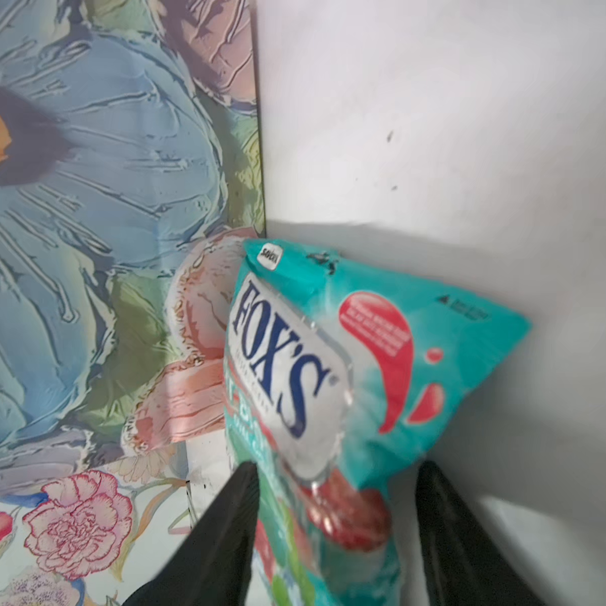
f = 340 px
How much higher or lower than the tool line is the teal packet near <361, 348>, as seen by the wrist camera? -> The up/down offset of the teal packet near <361, 348> from the tool axis, in the end effector's frame, is 3.9 centimeters up.
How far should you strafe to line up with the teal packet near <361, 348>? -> The arm's lateral step to align the jaws with the teal packet near <361, 348> is 0.8 centimeters right.
